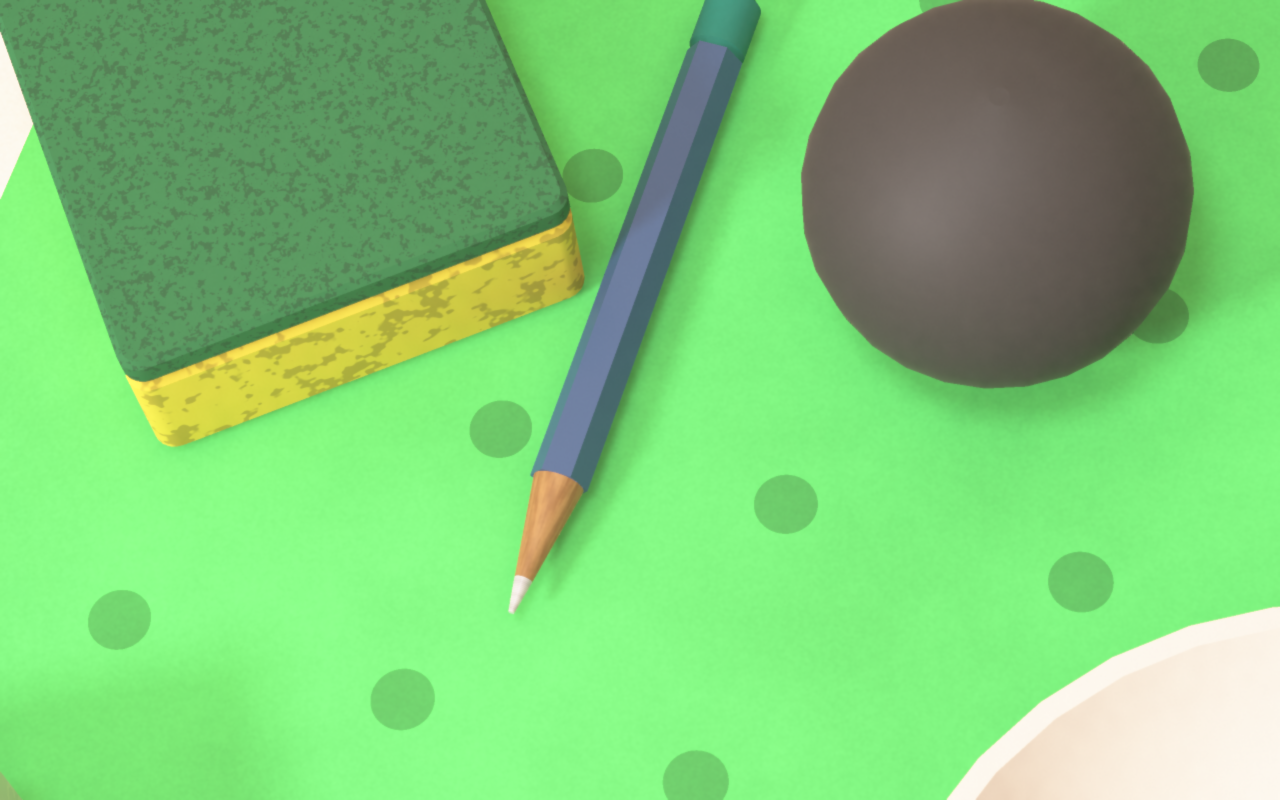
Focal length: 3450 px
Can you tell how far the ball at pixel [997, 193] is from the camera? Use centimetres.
Around 47.3 centimetres
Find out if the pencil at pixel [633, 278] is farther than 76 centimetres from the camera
No
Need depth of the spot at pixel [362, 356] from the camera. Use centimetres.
Around 52.0 centimetres
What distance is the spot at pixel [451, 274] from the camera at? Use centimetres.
Around 50.9 centimetres
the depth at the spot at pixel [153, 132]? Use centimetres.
Around 51.4 centimetres
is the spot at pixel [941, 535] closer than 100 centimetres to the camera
Yes
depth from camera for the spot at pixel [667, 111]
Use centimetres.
Around 53.7 centimetres
